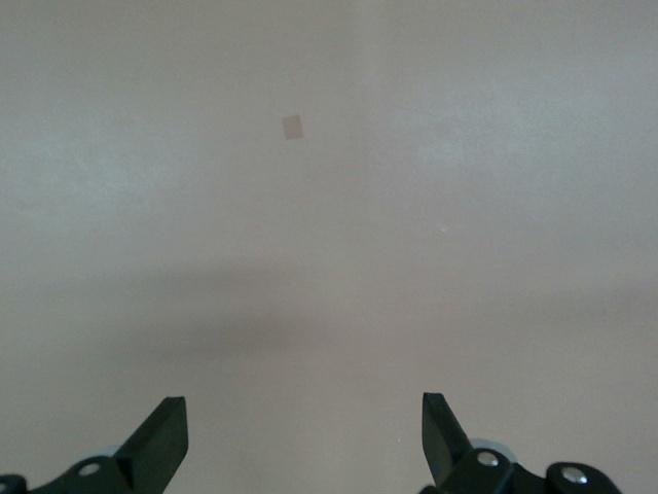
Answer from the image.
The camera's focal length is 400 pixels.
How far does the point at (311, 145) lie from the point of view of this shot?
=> 52.7 centimeters
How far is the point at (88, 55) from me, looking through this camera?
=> 51.8 centimeters
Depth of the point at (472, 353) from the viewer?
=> 56.4 centimeters
